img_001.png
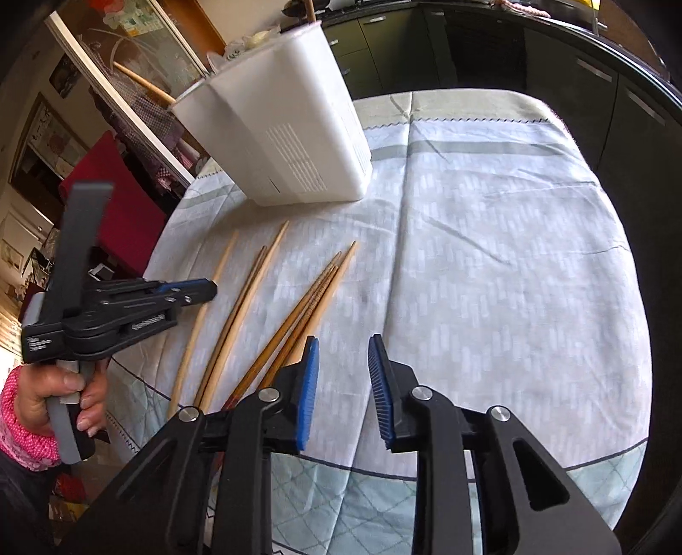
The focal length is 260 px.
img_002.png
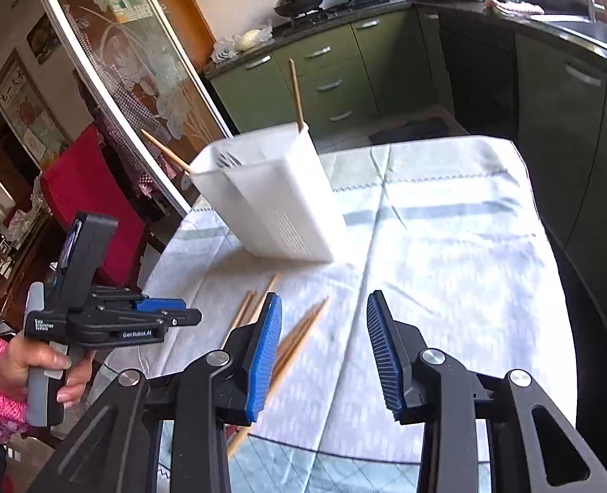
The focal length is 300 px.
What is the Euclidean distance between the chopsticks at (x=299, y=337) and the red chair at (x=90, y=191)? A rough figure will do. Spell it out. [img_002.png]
one thousand ninety-four millimetres
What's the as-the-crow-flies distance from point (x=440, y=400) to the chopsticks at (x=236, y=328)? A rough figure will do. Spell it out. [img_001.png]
one hundred eighty-eight millimetres
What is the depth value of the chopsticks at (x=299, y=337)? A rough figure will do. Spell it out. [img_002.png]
three hundred ten millimetres
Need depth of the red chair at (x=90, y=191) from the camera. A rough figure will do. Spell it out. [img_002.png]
nine hundred forty-five millimetres
